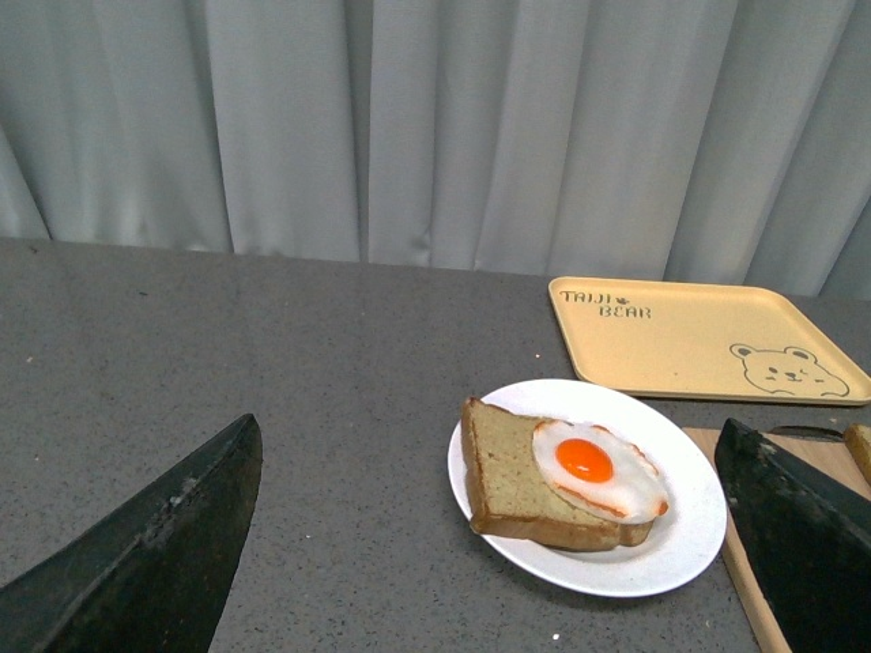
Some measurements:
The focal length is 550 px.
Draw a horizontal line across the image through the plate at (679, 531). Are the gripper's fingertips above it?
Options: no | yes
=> yes
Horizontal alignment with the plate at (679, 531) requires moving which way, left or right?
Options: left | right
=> right
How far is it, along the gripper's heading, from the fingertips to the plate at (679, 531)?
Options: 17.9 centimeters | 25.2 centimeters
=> 17.9 centimeters
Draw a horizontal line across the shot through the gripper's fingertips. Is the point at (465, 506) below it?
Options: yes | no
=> yes
